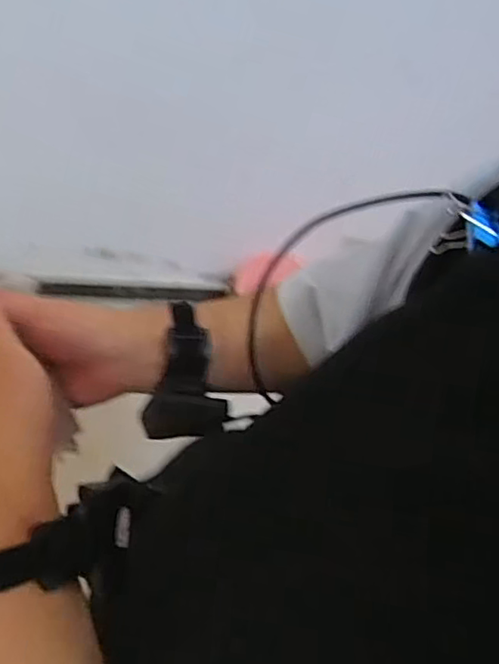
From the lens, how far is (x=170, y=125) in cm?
122.7

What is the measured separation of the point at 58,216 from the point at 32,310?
1078 millimetres

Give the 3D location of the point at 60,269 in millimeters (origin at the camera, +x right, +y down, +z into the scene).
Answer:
(-521, -175, 1623)

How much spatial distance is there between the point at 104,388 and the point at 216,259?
47.58 inches

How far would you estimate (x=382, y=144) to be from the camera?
1330 mm

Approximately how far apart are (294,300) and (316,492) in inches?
7.67

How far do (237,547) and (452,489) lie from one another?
0.684ft

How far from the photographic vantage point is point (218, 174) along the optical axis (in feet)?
4.594

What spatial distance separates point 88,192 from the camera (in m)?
1.382

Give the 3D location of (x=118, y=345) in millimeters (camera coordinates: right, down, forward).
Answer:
(-104, 10, 468)

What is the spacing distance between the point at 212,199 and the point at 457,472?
1.059 meters

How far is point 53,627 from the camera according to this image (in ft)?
1.101

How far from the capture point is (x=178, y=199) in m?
1.445

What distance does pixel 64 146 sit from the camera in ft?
4.077

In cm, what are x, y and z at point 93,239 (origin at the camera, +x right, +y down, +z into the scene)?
(-41.1, -24.6, 154.4)

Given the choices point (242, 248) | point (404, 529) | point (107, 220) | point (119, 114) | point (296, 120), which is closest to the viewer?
point (404, 529)

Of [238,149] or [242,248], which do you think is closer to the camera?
[238,149]

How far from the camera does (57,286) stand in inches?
65.11

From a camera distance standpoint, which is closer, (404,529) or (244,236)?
(404,529)

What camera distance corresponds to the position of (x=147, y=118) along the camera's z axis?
119.4 cm

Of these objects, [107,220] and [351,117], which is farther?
[107,220]

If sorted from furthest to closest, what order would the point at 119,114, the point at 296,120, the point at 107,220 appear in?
1. the point at 107,220
2. the point at 296,120
3. the point at 119,114

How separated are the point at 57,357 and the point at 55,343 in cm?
1.3
